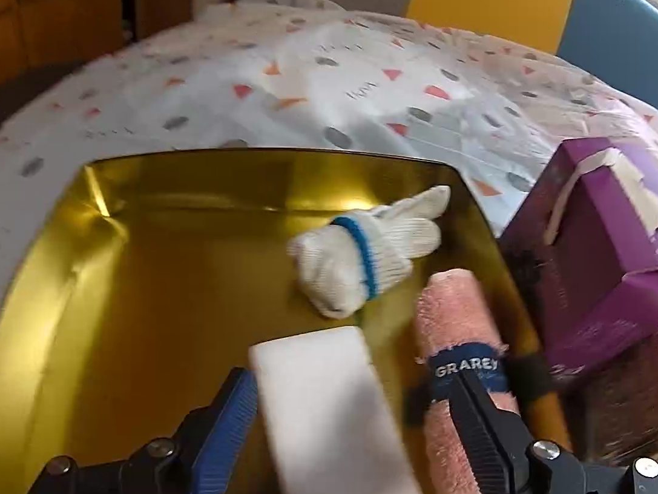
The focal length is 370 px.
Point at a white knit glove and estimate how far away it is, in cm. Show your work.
Position in the image: (399, 233)
Edges: (362, 210), (396, 283)
Span in pixels = sqrt((396 - 362)^2 + (283 - 210)^2) = 81 px
True span ≈ 4.5 cm
Distance = focal length * true span / span in pixels = 370 * 4.5 / 81 = 20.6 cm
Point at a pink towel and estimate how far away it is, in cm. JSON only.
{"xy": [453, 312], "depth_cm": 18.7}
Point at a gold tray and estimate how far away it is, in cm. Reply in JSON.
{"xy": [150, 279], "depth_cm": 21.9}
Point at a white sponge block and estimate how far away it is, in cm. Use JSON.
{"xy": [342, 462], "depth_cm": 14.2}
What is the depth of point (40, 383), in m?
0.158
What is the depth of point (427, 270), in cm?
25.4
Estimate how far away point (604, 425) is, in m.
0.165
